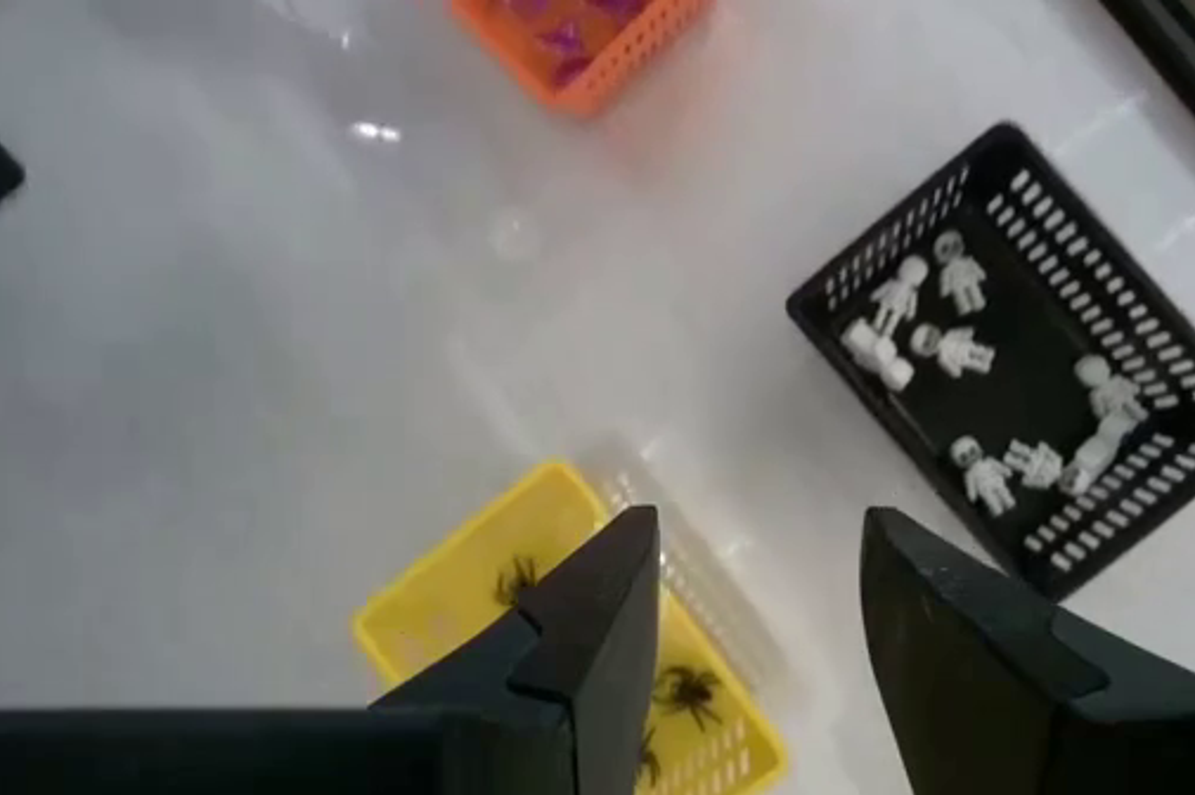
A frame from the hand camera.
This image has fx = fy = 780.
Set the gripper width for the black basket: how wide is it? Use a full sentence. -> The black basket is roughly 0.155 m across.
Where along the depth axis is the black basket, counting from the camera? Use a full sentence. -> The black basket is at a depth of 0.338 m.
